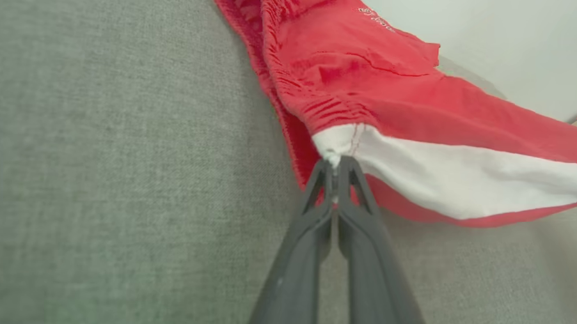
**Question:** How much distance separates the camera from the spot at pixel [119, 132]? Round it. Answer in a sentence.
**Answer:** The camera is separated from the spot at pixel [119, 132] by 13 cm.

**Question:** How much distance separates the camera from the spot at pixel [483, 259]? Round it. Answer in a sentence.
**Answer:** The camera is separated from the spot at pixel [483, 259] by 21 cm.

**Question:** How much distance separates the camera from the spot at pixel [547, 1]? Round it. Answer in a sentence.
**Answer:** The camera is separated from the spot at pixel [547, 1] by 60 cm.

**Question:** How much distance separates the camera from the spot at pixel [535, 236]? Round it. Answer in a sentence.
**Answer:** The camera is separated from the spot at pixel [535, 236] by 27 cm.

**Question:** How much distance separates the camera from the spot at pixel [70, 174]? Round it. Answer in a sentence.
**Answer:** The camera is separated from the spot at pixel [70, 174] by 11 cm.

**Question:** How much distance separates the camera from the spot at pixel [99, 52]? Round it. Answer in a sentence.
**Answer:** The camera is separated from the spot at pixel [99, 52] by 15 cm.

